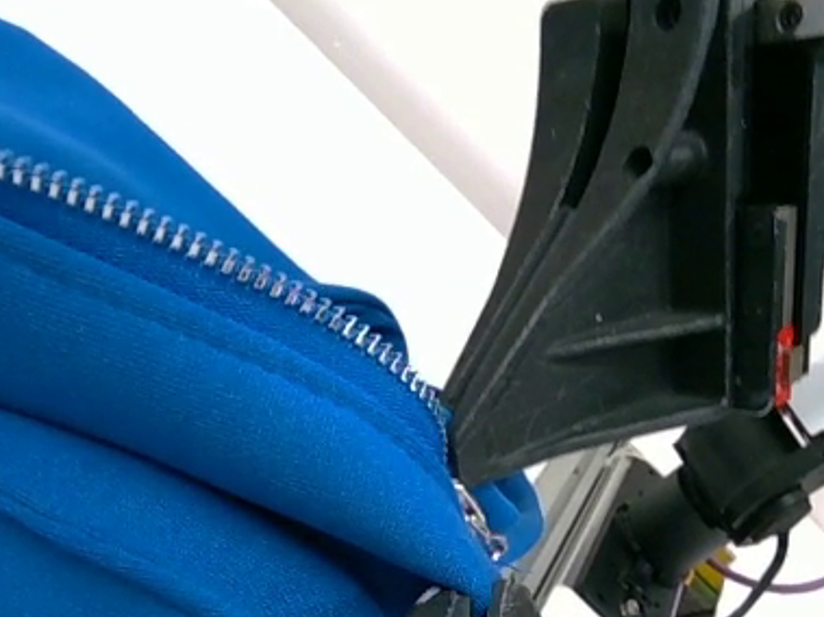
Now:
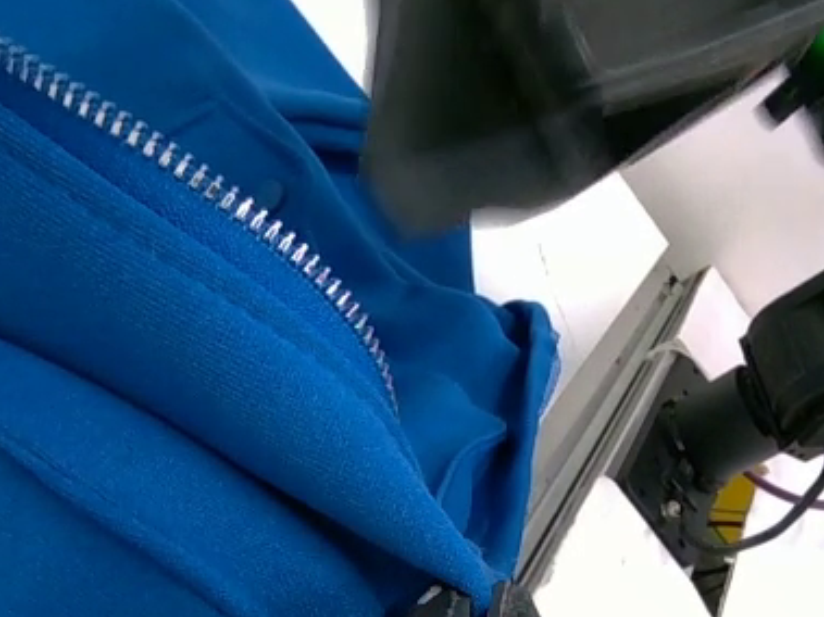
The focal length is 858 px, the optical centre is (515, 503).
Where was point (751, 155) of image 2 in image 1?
hidden
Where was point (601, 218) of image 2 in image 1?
hidden
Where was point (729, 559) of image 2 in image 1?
out of view
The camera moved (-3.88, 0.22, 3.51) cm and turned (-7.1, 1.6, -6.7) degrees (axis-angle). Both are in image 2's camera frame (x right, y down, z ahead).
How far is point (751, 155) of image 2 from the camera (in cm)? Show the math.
Match in image 1: hidden, so can't triangulate
Depth by eye: about 74.4 cm
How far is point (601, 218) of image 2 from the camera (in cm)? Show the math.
Match in image 1: hidden, so can't triangulate
Depth by eye: about 67.9 cm
